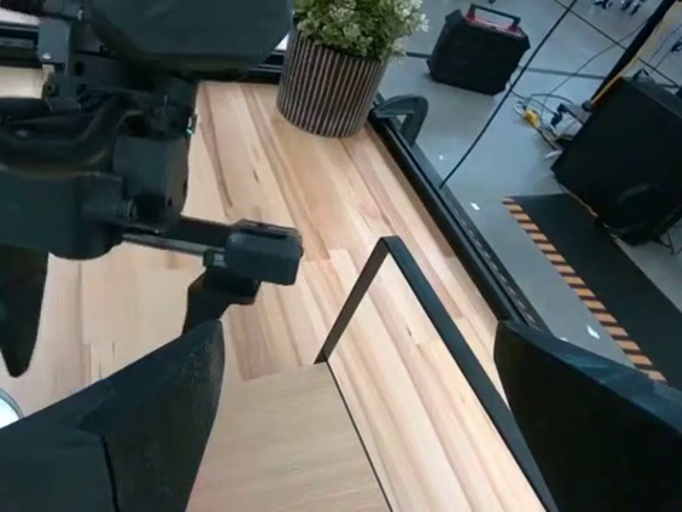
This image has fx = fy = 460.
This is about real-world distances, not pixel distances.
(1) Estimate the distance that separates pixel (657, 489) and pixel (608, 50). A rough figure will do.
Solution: 16 feet
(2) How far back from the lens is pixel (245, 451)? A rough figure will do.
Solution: 1 foot
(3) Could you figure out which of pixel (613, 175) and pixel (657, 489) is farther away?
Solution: Pixel (613, 175)
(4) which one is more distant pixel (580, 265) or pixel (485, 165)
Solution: Pixel (485, 165)
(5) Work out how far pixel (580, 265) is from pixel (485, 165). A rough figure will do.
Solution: 2 feet
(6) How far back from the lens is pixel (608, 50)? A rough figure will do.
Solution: 13 feet
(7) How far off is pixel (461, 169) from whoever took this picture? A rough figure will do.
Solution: 8 feet
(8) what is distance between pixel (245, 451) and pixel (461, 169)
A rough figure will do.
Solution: 7 feet
